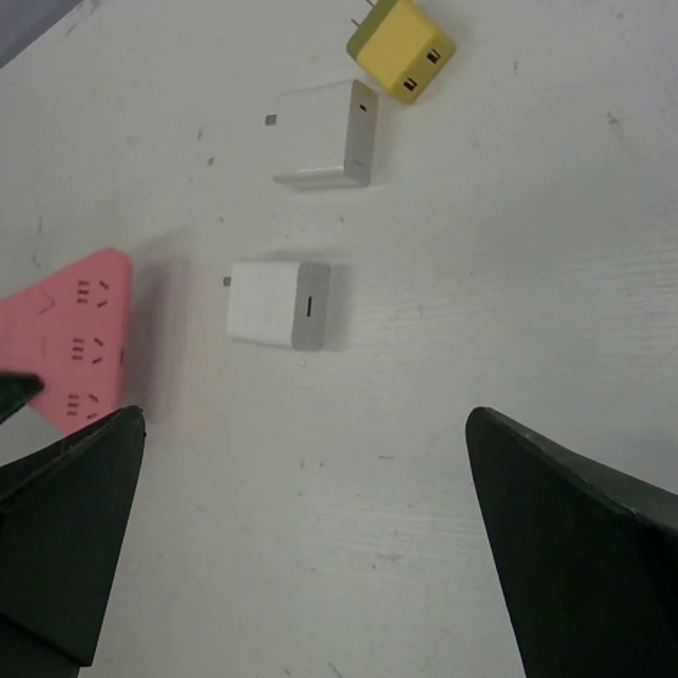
### If the white charger seen at (277,300) and the pink charger seen at (60,330) traded places, would the white charger seen at (277,300) end up to the left or right of the pink charger seen at (60,330)?
left

### Put a dot at the midpoint of the white charger seen at (277,300) and the pink charger seen at (60,330): is the pink charger seen at (60,330) to the dot's right or left?
left

